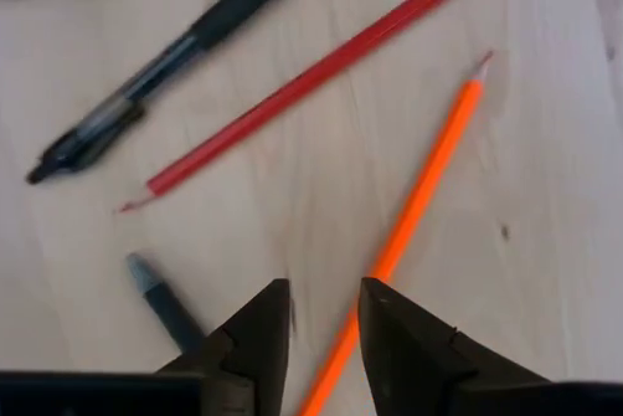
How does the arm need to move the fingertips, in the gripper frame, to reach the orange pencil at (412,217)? right: 3.9 centimeters, up: 0.6 centimeters, forward: 5.1 centimeters
